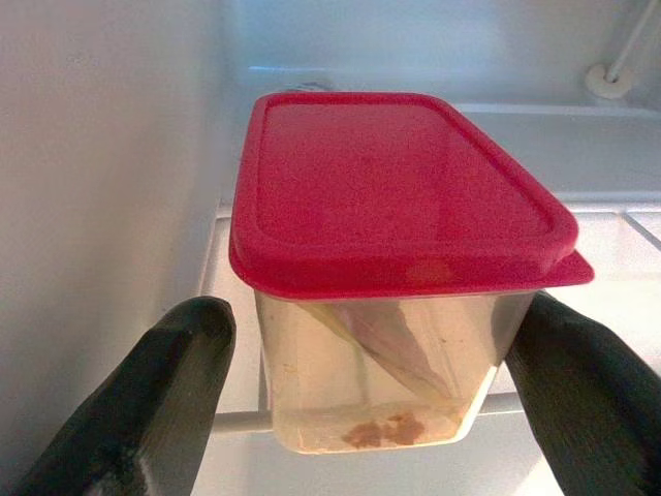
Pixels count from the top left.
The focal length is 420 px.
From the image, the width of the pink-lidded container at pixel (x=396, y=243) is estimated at 6 cm.
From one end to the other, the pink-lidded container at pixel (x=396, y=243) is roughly 10 cm.
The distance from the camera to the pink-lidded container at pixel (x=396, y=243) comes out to 7 cm.
